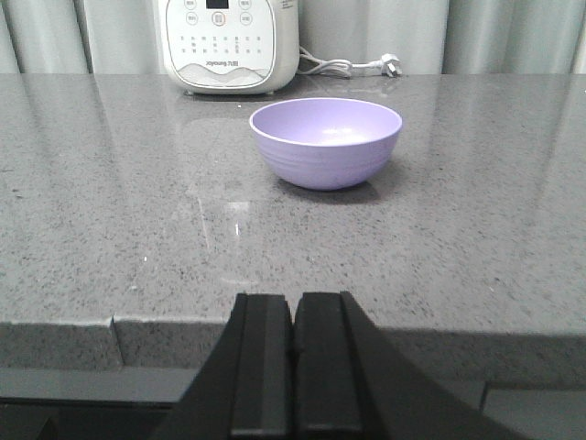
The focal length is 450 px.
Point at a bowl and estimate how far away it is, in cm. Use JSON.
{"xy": [334, 130], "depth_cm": 46.0}
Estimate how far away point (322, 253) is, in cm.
32.0
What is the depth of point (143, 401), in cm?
31.6
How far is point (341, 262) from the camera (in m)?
0.31
